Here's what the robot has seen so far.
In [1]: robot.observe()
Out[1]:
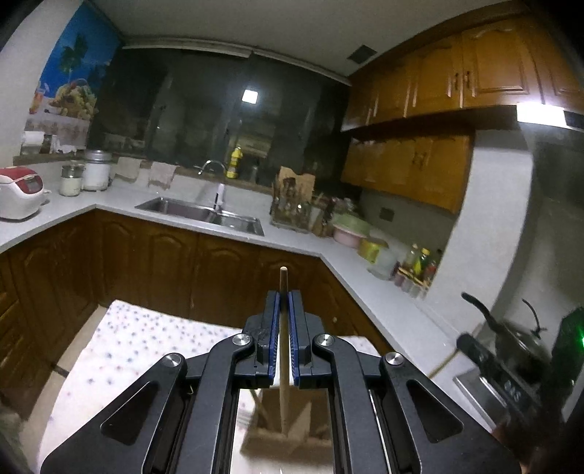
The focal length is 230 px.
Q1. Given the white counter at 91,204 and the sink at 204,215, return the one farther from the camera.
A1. sink

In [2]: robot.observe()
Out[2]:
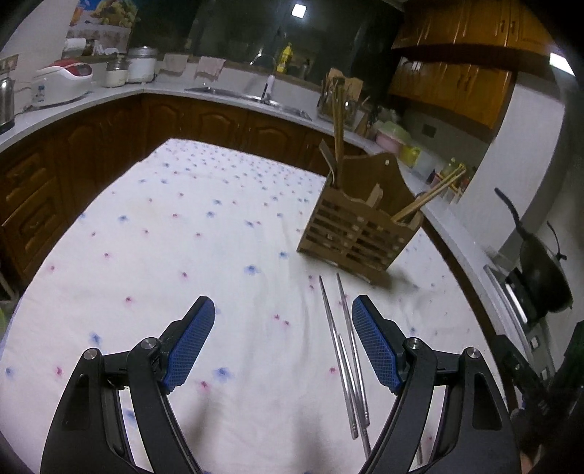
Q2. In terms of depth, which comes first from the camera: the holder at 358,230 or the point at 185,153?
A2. holder at 358,230

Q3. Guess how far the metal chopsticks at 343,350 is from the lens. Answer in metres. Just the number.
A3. 0.23

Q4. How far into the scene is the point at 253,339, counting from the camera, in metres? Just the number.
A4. 0.21

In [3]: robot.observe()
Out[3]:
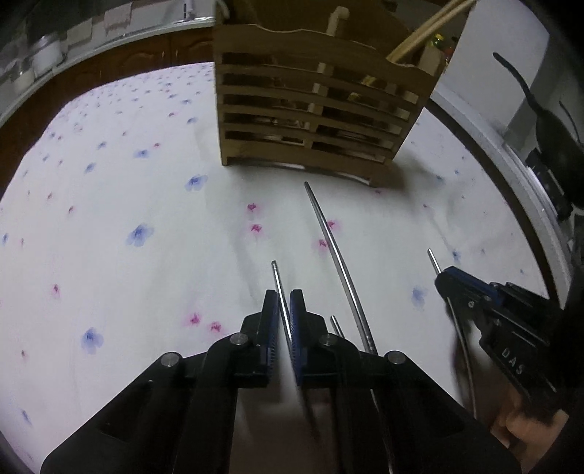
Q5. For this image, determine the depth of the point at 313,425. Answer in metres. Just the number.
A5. 0.09

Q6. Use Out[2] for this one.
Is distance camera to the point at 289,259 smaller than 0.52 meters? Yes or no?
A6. yes

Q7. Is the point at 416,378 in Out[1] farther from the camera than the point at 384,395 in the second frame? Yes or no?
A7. no

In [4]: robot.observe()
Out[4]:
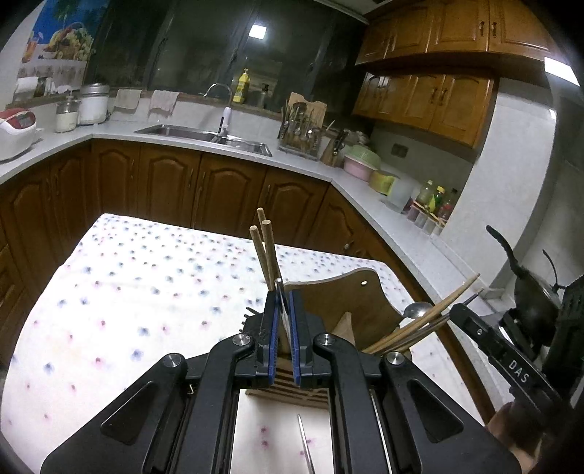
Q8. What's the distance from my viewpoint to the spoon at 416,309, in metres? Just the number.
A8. 0.21

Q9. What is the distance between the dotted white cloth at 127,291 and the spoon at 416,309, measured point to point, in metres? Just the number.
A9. 0.39

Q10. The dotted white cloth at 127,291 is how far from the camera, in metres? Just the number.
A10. 0.28

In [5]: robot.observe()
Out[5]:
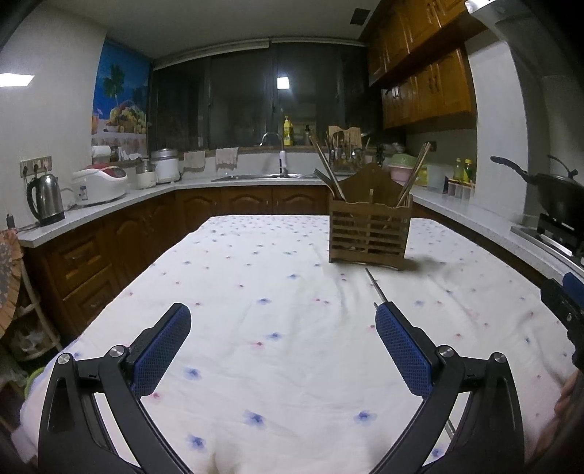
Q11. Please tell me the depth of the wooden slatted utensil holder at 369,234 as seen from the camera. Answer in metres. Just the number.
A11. 0.37

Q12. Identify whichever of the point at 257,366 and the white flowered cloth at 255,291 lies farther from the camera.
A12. white flowered cloth at 255,291

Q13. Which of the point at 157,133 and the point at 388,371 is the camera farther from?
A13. point at 157,133

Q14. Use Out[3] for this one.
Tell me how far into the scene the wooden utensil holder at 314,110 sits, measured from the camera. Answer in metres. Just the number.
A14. 0.13

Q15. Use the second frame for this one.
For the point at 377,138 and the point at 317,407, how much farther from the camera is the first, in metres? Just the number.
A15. 1.35

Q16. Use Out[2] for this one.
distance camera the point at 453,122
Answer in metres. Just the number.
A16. 0.96

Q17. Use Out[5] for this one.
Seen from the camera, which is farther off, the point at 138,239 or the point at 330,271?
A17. point at 138,239

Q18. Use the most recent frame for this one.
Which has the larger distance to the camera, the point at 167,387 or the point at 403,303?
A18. point at 403,303

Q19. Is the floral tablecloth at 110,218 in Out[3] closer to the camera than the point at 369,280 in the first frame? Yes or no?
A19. yes

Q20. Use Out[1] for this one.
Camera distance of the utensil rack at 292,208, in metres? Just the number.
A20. 1.57

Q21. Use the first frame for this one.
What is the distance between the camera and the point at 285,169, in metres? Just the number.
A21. 1.62

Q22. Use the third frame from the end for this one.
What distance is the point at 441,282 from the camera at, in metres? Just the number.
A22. 0.14

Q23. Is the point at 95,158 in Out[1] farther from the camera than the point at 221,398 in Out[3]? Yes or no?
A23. yes

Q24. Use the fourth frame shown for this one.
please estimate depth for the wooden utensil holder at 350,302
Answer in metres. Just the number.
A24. 0.21

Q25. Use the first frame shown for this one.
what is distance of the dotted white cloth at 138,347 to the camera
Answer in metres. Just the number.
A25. 0.38

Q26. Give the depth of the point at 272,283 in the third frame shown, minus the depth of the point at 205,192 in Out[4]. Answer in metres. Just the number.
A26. -1.01

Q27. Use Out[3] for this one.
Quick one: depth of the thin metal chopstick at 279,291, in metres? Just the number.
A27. 0.13

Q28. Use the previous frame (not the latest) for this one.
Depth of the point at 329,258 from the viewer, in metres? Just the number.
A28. 0.56

